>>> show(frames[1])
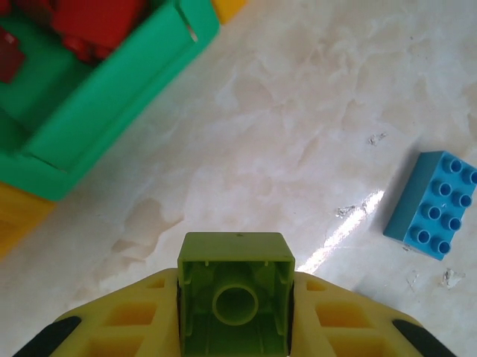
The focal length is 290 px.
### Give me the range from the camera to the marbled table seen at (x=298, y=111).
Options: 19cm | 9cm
19cm

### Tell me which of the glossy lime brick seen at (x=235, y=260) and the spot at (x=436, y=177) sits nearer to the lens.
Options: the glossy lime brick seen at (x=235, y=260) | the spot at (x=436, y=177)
the glossy lime brick seen at (x=235, y=260)

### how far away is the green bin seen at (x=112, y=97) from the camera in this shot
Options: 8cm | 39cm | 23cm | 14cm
14cm

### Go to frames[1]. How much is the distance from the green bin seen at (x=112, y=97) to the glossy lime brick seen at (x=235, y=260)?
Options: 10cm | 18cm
10cm

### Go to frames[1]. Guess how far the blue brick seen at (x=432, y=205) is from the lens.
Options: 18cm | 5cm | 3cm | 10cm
18cm

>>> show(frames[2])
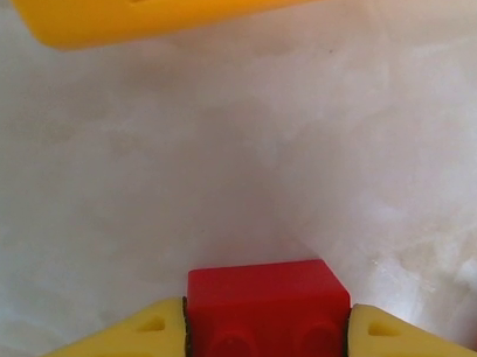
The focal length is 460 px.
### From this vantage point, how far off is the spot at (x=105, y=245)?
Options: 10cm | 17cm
10cm

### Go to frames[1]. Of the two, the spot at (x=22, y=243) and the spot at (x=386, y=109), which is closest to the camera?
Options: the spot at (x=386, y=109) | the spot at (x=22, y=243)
the spot at (x=22, y=243)

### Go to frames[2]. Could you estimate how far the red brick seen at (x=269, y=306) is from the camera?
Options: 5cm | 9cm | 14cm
9cm

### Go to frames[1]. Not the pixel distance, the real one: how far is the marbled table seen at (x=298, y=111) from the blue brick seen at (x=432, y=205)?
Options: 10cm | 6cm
10cm

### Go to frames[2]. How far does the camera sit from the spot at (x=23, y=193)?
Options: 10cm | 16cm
10cm

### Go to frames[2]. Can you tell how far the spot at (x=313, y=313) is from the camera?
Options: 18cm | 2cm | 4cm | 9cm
9cm

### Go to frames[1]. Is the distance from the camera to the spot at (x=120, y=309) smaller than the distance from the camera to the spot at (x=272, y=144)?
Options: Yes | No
Yes

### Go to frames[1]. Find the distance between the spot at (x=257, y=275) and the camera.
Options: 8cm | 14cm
8cm

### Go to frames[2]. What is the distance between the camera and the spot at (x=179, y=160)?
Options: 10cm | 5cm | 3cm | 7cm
10cm

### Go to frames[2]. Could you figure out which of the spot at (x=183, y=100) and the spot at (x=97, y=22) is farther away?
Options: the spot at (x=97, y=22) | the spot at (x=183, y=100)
the spot at (x=183, y=100)

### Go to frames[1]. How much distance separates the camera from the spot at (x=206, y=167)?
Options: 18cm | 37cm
18cm

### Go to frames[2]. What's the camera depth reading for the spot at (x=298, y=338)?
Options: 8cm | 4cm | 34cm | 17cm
8cm

